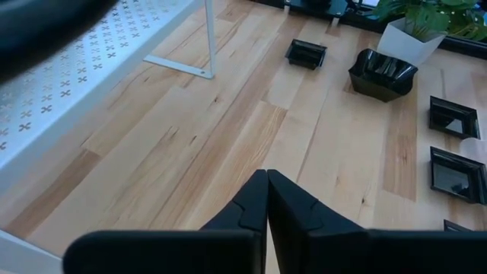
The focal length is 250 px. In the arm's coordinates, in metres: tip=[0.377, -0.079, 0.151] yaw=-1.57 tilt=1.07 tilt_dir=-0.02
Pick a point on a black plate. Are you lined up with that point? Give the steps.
Black plate: at (457, 172)
Spot straight below the gripper: (251, 271)
Offset right in the image ≈ 0.257 m
Offset up in the image ≈ 0.109 m
Image right, in the arm's axes = (cos(yaw), sin(yaw)) = (cos(-1.57), sin(-1.57)) = (0.001, -1.000)
Image up, in the arm's axes = (-sin(yaw), cos(yaw)) = (1.000, 0.001)
Move = offset right × image right + offset up × image up = 0.257 × (0.001, -1.000) + 0.109 × (1.000, 0.001) = (0.109, -0.257) m
Target = tip + move = (0.377, -0.079) + (0.109, -0.257) = (0.486, -0.336) m
Distance to move = √(0.109² + (-0.257)²) = 0.279 m
Lined up (within 0.02 m)? 0.279 ≥ 0.02, so no
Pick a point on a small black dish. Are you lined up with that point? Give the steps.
Small black dish: at (453, 120)
Spot straight below the gripper: (251, 271)
Offset right in the image ≈ 0.295 m
Offset up in the image ≈ 0.193 m
Image right, in the arm's axes = (cos(yaw), sin(yaw)) = (cos(-1.57), sin(-1.57)) = (0.001, -1.000)
Image up, in the arm's axes = (-sin(yaw), cos(yaw)) = (1.000, 0.001)
Move = offset right × image right + offset up × image up = 0.295 × (0.001, -1.000) + 0.193 × (1.000, 0.001) = (0.193, -0.295) m
Target = tip + move = (0.377, -0.079) + (0.193, -0.295) = (0.570, -0.374) m
Distance to move = √(0.193² + (-0.295)²) = 0.353 m
Lined up (within 0.02 m)? 0.353 ≥ 0.02, so no
